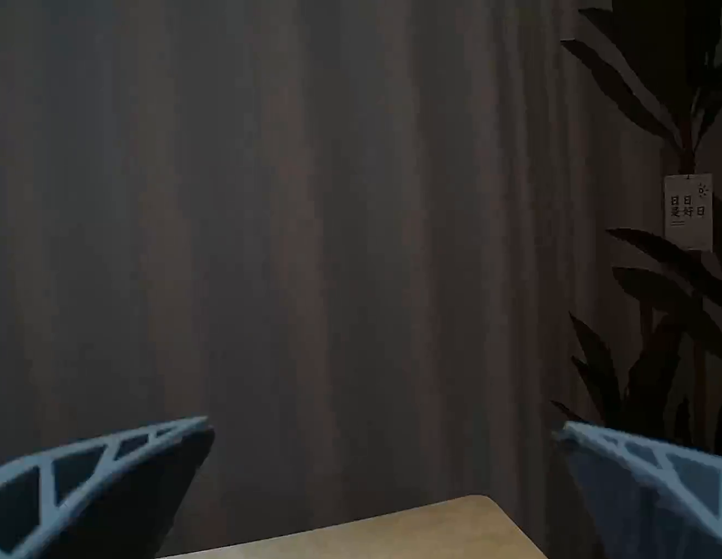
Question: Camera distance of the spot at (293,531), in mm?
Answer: About 1025 millimetres.

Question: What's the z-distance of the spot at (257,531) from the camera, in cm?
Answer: About 101.0 centimetres.

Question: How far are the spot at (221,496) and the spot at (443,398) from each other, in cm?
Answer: About 46.3 centimetres.

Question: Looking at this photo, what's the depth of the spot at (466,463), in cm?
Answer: About 108.7 centimetres.

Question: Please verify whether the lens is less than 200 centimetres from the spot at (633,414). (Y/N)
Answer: Y.

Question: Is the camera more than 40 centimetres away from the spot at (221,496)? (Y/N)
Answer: Y.

